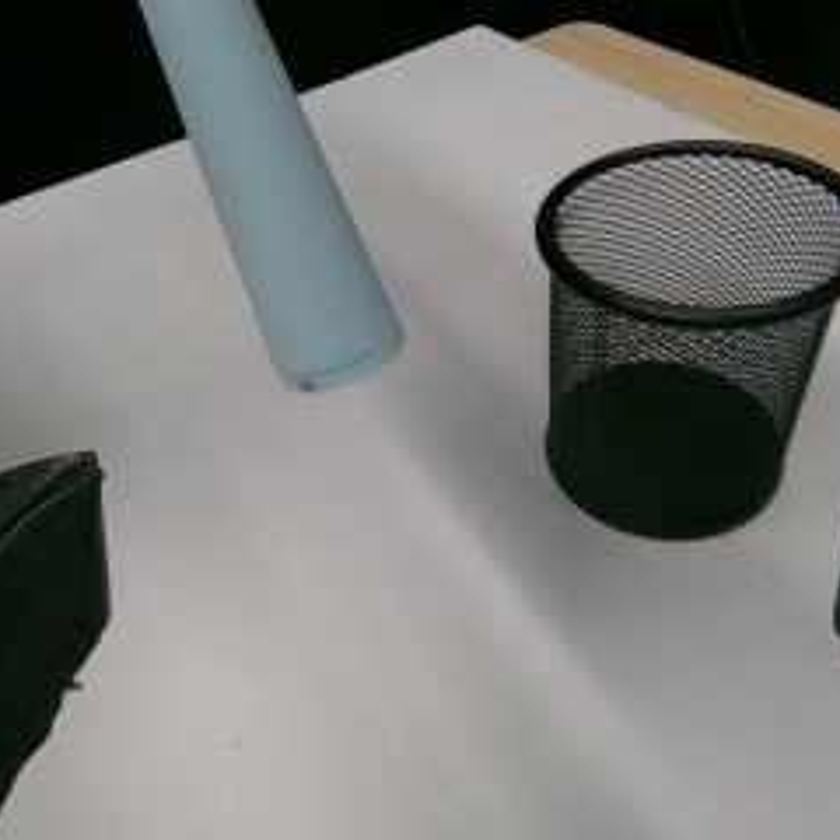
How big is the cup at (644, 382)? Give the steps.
True span ≈ 12.4 cm
Edges: (589, 512), (745, 145)
Span in pixels = sqrt((745 - 589)^2 + (512 - 145)^2) = 399 px
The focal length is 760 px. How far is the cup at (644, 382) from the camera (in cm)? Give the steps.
Distance from the camera = focal length * true span / span in pixels = 760 * 12.4 / 399 = 23.6 cm
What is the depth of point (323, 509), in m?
0.283
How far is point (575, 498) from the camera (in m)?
0.265
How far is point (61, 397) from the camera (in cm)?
34.9
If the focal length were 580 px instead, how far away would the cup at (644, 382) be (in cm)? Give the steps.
Distance from the camera = focal length * true span / span in pixels = 580 * 12.4 / 399 = 18.0 cm
